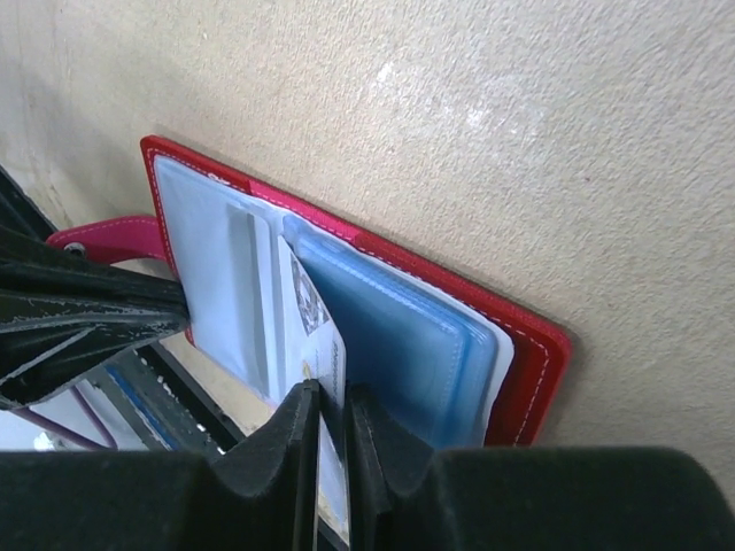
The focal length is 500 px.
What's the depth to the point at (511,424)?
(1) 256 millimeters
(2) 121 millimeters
2
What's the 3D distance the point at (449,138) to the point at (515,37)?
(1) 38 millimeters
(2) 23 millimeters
2
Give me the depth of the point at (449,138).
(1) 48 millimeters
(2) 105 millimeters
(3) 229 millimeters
2
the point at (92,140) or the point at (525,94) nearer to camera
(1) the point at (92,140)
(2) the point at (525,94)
2
